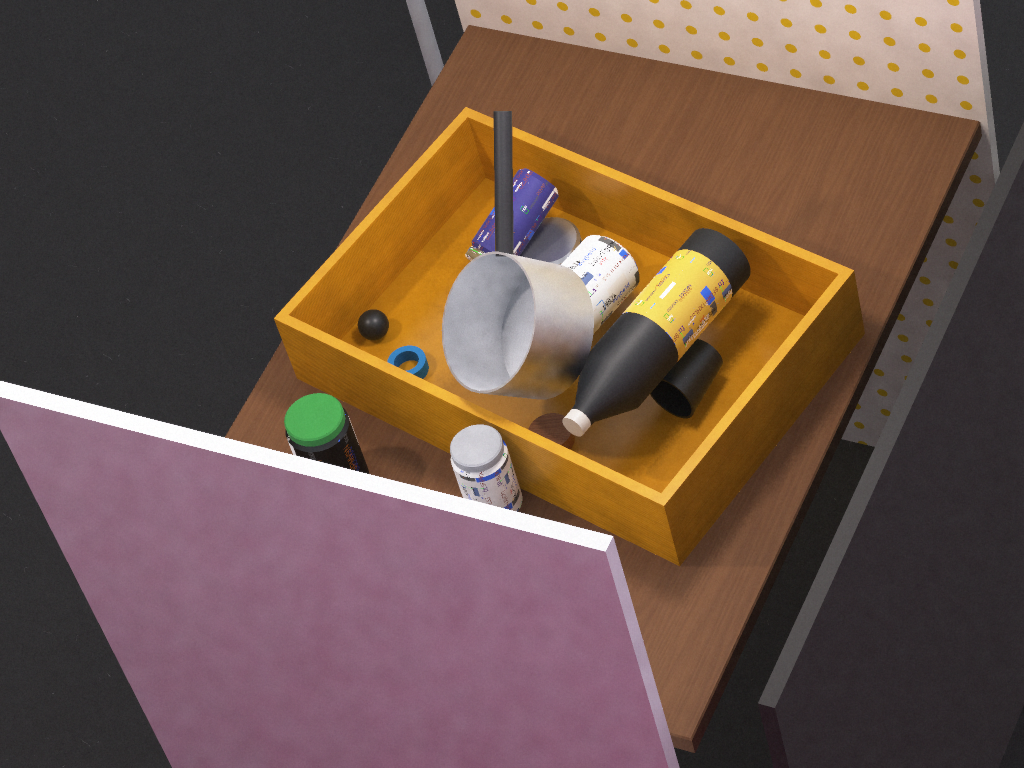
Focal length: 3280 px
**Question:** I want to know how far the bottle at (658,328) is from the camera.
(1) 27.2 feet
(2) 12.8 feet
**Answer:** (2)

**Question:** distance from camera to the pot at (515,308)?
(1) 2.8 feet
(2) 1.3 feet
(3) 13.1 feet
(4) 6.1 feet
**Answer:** (3)

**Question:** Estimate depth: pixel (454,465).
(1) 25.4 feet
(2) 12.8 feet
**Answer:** (2)

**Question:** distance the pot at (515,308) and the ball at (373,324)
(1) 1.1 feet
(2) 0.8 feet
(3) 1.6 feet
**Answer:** (2)

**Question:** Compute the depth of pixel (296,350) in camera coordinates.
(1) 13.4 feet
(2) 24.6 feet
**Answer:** (1)

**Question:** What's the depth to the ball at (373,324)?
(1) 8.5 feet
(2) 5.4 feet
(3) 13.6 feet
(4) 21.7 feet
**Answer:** (3)

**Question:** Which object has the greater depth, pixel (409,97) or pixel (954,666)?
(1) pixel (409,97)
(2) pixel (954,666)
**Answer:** (1)

